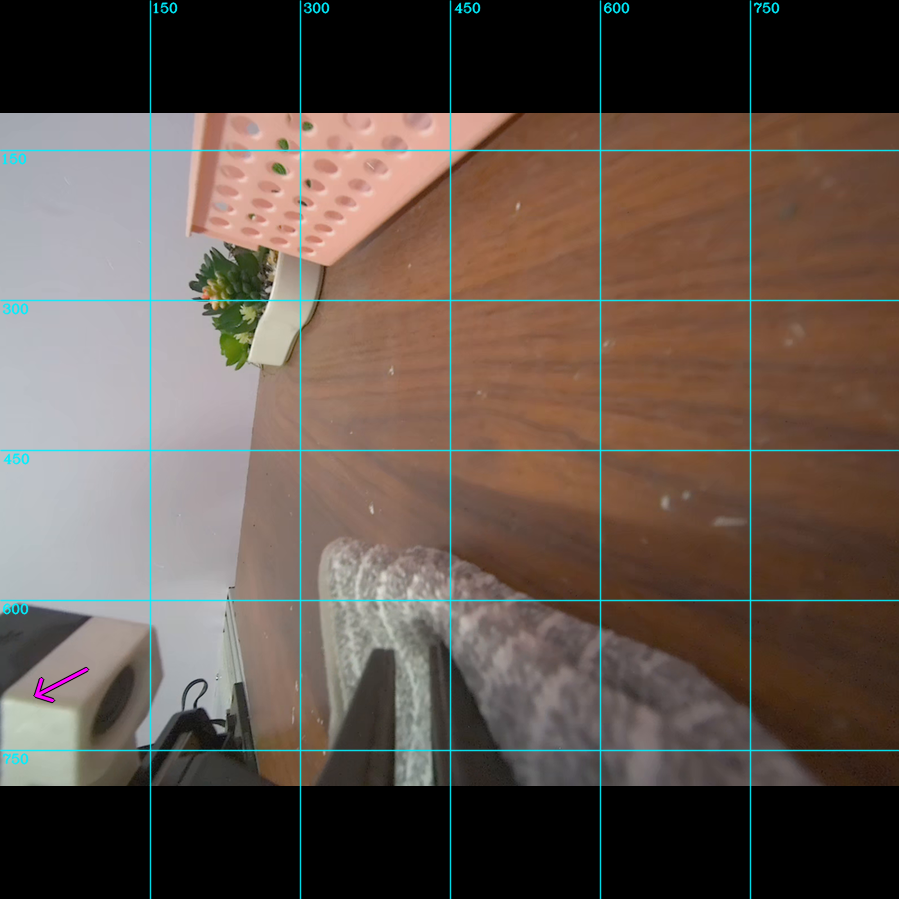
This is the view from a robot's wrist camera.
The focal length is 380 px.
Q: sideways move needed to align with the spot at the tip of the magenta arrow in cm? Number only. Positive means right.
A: -9.5
